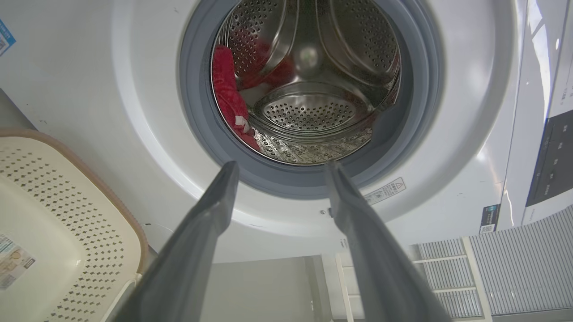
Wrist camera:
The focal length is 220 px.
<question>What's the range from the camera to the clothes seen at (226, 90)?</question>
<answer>51.8 centimeters.</answer>
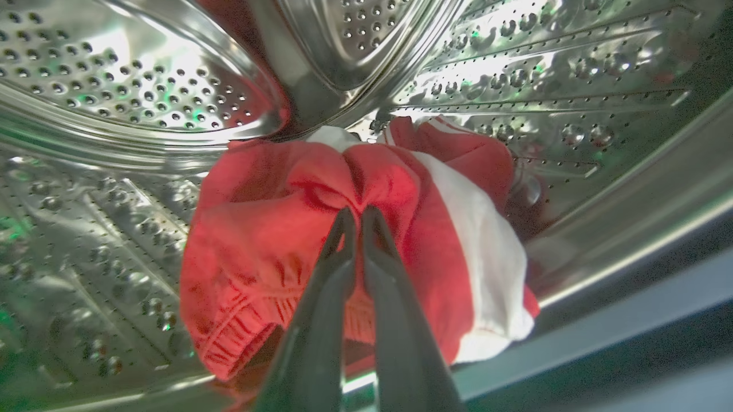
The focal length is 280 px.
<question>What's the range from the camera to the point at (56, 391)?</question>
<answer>10.9 centimeters.</answer>
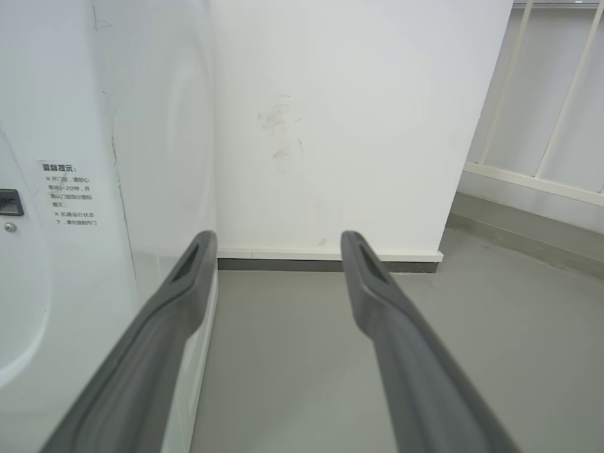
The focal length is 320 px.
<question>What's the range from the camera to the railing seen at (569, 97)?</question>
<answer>118.5 centimeters.</answer>
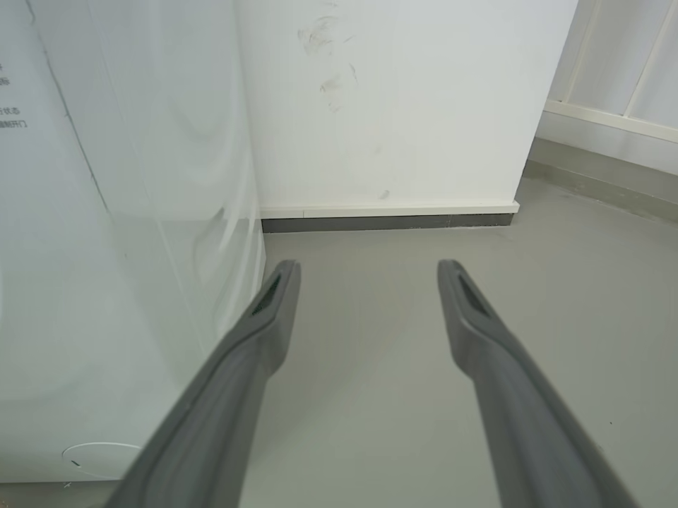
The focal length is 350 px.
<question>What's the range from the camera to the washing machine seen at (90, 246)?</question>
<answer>22.8 centimeters.</answer>
